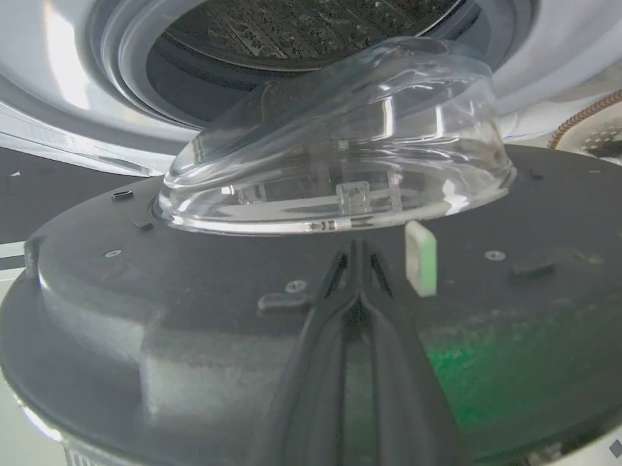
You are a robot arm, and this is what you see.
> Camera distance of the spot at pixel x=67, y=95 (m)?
approximately 0.251 metres
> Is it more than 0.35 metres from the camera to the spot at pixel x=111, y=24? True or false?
false
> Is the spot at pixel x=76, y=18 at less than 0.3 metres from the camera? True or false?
true
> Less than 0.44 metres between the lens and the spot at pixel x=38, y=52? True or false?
true
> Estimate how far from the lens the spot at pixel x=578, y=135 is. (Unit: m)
approximately 0.362 metres
